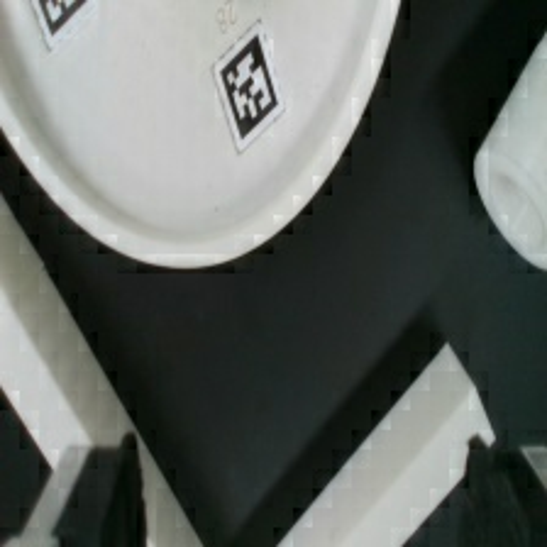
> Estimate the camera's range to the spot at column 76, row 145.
17.6 cm
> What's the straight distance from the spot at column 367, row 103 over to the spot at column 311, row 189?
3.8 cm
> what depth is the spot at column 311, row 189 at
17.5 cm
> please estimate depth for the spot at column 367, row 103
18.5 cm
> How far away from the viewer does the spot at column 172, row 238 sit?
18.7 cm
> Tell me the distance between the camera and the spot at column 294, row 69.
17.6 cm
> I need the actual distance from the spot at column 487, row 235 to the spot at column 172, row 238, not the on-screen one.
15.9 cm
